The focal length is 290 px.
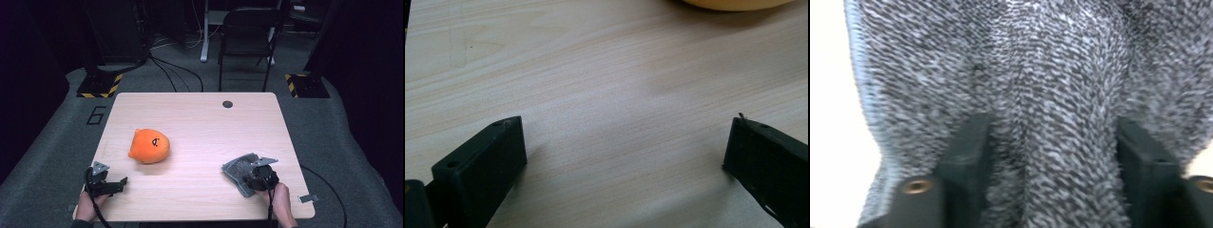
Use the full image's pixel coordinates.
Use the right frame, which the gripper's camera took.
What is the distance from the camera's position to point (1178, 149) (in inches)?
3.58

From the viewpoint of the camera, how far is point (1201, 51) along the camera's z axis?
0.314 feet

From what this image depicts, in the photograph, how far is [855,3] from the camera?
0.099 metres

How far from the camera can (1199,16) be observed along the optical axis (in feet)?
0.311

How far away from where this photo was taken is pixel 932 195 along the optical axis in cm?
6.4

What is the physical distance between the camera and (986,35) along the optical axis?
103 mm

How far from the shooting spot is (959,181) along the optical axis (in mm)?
71

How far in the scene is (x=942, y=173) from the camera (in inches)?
2.83

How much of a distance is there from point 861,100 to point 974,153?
4.5cm

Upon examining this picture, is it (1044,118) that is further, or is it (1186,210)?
(1044,118)

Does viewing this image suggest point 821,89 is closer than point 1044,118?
No

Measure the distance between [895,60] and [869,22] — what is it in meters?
0.016

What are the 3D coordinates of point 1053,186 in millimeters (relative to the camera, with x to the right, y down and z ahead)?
(11, 19, 73)

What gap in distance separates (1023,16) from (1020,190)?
5.7cm

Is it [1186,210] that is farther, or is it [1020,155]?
[1020,155]

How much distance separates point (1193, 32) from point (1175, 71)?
0.047ft

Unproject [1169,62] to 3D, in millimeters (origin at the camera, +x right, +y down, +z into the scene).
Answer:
(54, -18, 97)
